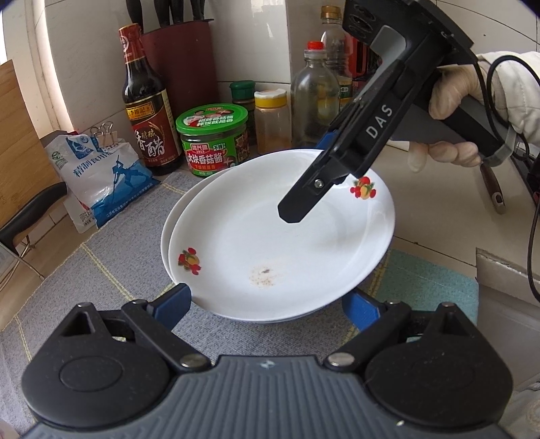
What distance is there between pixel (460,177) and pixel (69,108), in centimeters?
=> 65.2 cm
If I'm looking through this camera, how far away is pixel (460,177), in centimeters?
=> 32.4 cm
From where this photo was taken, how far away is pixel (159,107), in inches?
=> 12.3 in
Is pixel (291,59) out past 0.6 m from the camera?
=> no
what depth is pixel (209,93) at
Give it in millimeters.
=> 390 mm
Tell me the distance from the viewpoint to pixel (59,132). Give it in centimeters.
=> 25.2 cm
